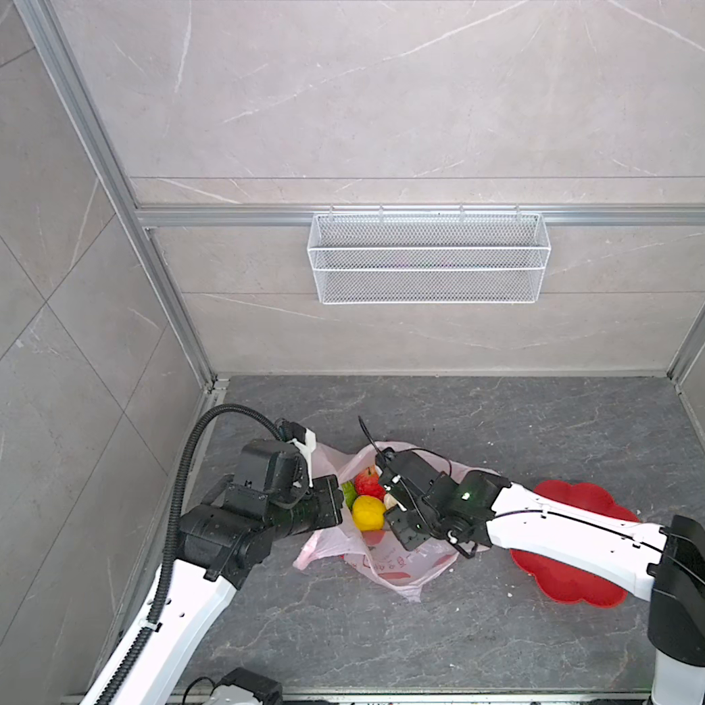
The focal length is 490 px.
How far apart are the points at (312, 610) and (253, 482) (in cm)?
43.1
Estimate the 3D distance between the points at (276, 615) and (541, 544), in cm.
54.6
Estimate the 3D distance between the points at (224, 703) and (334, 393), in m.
0.723
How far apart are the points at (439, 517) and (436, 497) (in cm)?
2.6
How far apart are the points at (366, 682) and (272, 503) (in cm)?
40.4
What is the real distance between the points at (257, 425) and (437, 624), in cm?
60.1
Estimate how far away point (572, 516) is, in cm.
52.7
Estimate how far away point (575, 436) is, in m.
1.118
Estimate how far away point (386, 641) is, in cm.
83.4
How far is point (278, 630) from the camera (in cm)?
84.6
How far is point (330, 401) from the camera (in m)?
1.186
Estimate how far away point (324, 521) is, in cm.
64.1
